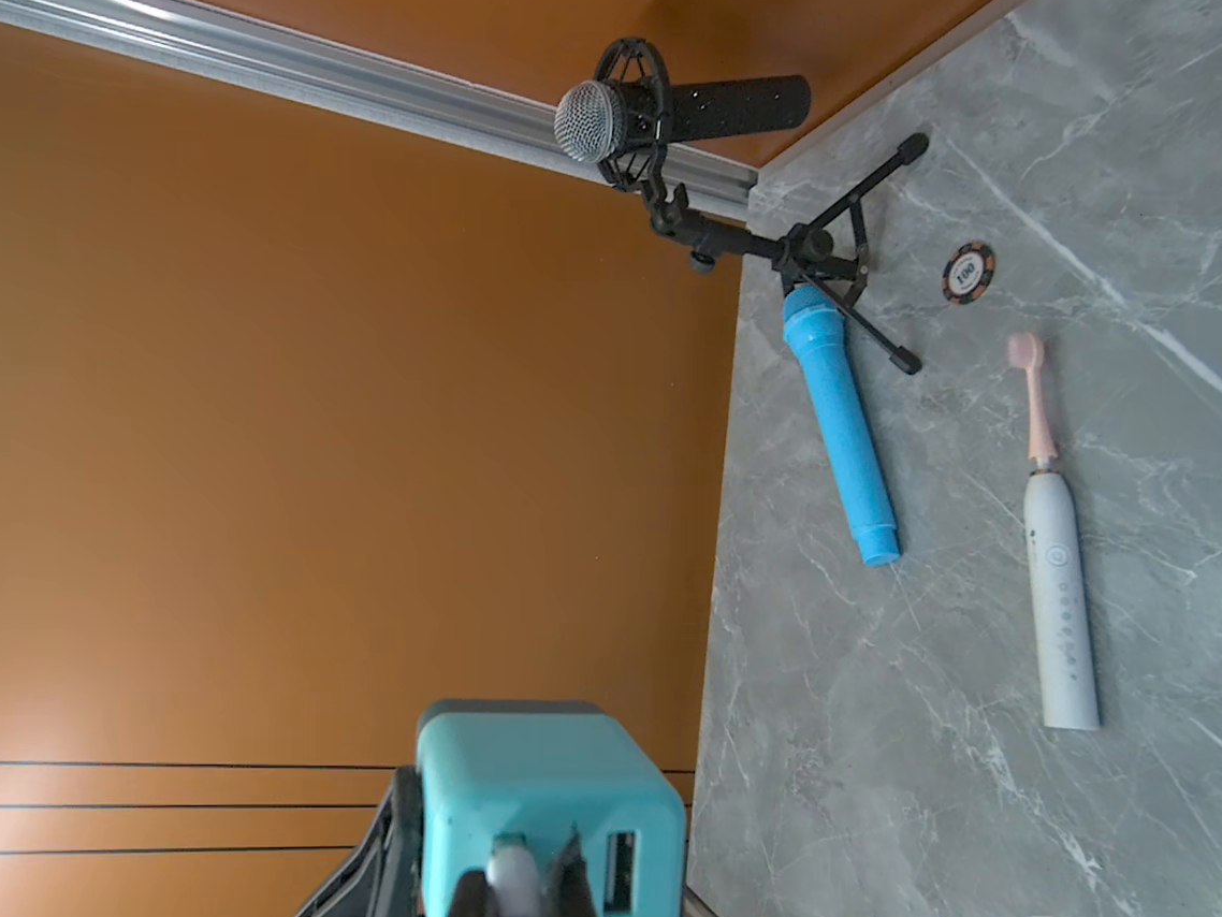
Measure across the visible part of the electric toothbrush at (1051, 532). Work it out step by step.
Physical span ≈ 21.6 cm
Endpoints: (1029, 332), (1073, 729)
Apparent span = sqrt((1073 - 1029)^2 + (729 - 332)^2) = 399 px
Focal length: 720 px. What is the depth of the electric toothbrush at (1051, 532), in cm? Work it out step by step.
Depth = focal length * physical span / apparent span = 720 * 21.6 / 399 = 39.0 cm
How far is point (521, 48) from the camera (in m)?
0.656
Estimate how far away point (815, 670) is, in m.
0.614
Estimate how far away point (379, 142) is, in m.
0.727
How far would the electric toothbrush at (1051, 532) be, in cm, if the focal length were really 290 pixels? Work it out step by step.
Depth = focal length * physical span / apparent span = 290 * 21.6 / 399 = 15.7 cm
